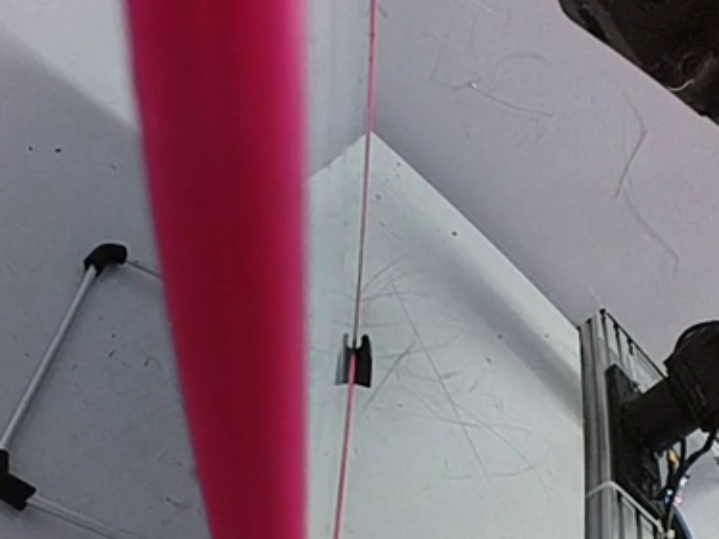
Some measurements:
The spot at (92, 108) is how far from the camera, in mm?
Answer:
Approximately 416 mm
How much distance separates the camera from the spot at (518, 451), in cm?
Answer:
Approximately 47.3 cm
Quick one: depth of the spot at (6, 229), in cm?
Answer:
Approximately 29.8 cm
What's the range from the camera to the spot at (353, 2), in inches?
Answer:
Approximately 27.9 in
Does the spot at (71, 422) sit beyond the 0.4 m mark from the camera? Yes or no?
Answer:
No
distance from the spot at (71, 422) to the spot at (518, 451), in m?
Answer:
Approximately 0.336 m
